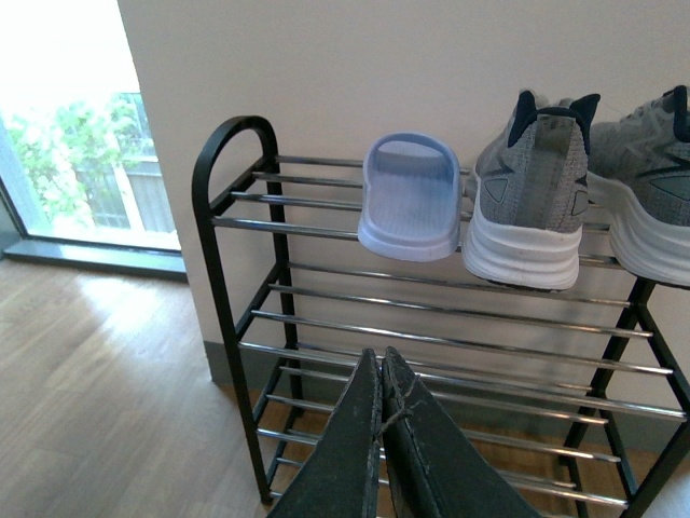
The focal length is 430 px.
By my estimate, pixel [36, 319] is 125.9 centimeters from the camera.
The distance from the camera to pixel [467, 254] is 32.3 centimeters.
Pixel [613, 77] sits 45.5 centimeters from the camera.
When pixel [317, 41] and pixel [369, 417] are compared by distance to the camera, the closer is pixel [369, 417].
The depth of pixel [518, 275] is 29.3 centimeters.
The z-distance from the camera to pixel [570, 344] is 65.7 centimeters.
